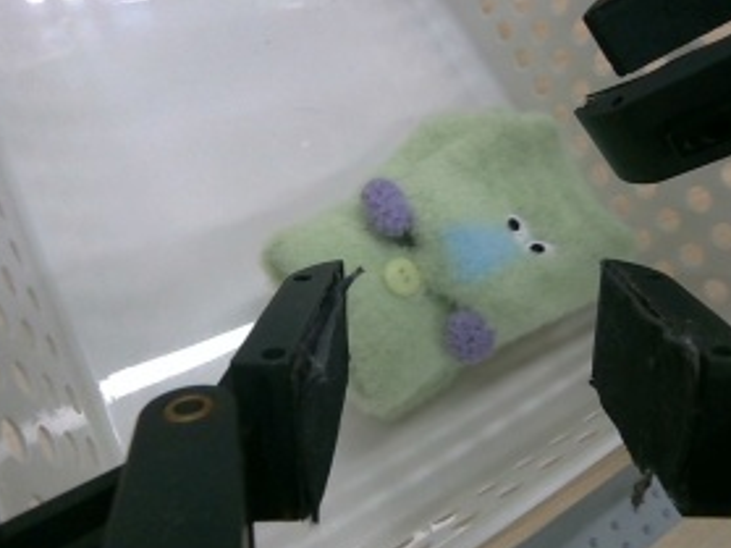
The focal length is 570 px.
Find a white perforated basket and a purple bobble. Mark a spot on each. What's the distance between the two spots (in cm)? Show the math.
White perforated basket: pixel (142, 98), depth ≈ 20.9 cm
Purple bobble: pixel (470, 334), depth ≈ 16.4 cm
Offset in the image plane ≈ 14.3 cm
Depth offset = 20.9 - 16.4 = 4.5 cm
Distance = √(offset in the image plane² + depth offset²) = √(14.3² + 4.5²) = 15.0 cm
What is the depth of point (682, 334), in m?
0.07
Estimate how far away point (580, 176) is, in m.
0.20
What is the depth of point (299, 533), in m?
0.17
